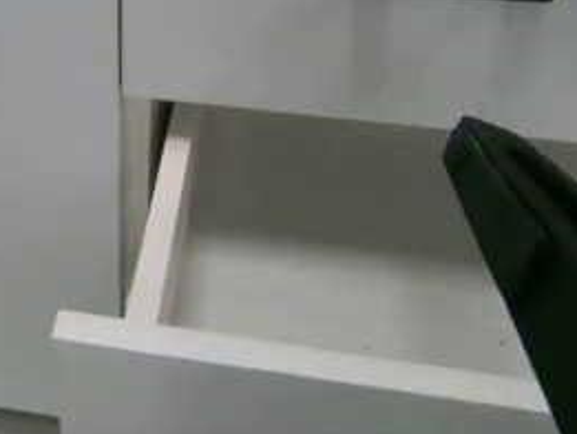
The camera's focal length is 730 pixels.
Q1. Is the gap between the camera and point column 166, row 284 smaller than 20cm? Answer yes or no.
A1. No.

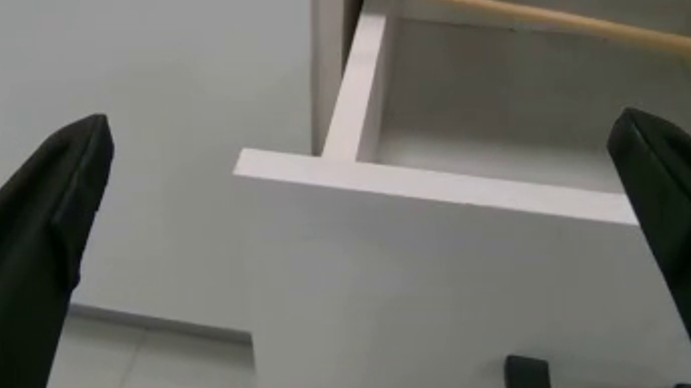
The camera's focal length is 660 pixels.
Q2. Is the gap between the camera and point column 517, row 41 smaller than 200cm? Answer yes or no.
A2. Yes.

